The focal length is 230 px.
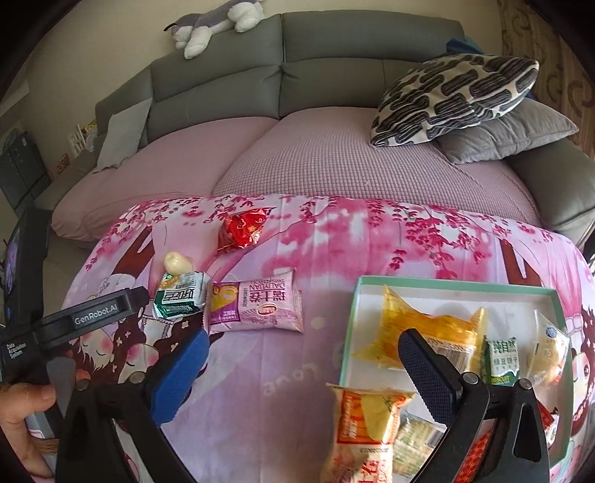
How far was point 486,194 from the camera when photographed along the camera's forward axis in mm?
309

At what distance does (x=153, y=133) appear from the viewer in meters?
0.869

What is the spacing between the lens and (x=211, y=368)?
20.4 centimetres

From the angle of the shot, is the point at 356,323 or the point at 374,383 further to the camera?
the point at 356,323

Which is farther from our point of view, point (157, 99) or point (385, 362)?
point (157, 99)

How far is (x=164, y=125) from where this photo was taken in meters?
0.825

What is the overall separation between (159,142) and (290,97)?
2.015 feet

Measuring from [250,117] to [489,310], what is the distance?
948 millimetres

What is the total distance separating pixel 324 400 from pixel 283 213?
253 millimetres

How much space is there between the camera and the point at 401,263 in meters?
0.251

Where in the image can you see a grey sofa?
(334, 56)

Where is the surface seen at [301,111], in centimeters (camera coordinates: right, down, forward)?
(-0.2, -56.0, 71.5)

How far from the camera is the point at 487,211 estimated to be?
0.295 meters

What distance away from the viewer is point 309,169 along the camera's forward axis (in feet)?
1.313

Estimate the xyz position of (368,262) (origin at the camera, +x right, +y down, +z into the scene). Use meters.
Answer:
(0.077, 0.001, 0.258)

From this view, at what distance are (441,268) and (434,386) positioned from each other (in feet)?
0.694

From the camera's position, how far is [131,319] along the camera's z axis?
242 mm

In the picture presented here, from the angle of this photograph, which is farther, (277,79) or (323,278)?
(277,79)

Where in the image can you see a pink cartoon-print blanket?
[282,390]
